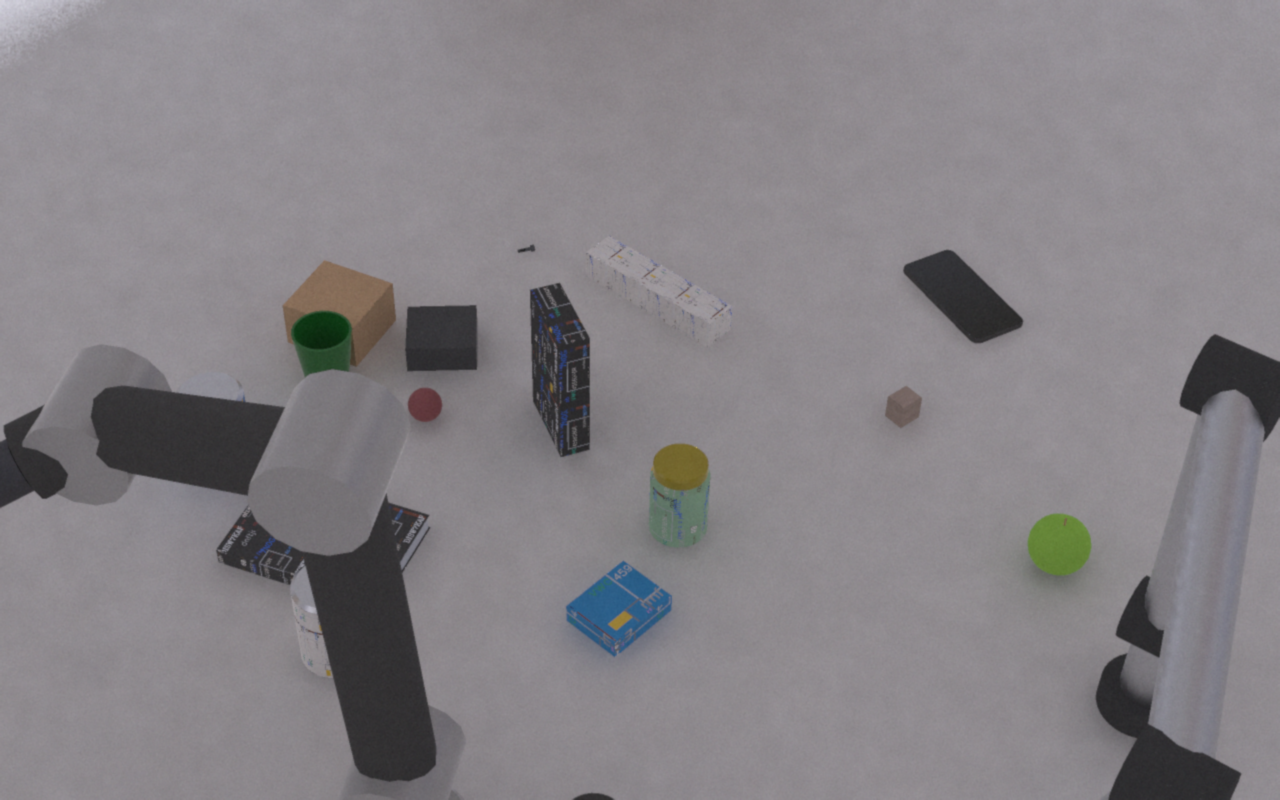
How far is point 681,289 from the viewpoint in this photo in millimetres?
2333

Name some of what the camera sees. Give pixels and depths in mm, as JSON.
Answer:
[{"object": "box", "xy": [441, 338], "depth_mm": 2266}]

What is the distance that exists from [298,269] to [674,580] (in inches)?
26.85

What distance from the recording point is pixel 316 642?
191.1 centimetres

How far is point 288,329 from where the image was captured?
7.520 feet

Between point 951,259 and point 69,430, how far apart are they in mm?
1217

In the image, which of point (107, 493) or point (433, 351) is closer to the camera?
point (107, 493)

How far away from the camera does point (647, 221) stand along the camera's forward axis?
2.487 m

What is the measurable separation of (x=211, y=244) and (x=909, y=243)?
889 mm

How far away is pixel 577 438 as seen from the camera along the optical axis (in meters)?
2.170

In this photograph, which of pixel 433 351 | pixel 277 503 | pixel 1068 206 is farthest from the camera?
pixel 1068 206

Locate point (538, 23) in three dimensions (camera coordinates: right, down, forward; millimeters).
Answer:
(-148, -549, 2807)

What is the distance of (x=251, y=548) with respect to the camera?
6.722ft

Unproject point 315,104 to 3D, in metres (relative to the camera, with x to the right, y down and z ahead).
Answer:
(-0.448, -0.408, 2.655)

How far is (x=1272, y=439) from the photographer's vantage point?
222.5cm

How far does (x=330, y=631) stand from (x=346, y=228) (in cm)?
101.4

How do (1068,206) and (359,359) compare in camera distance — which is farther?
(1068,206)

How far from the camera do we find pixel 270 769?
1875 mm
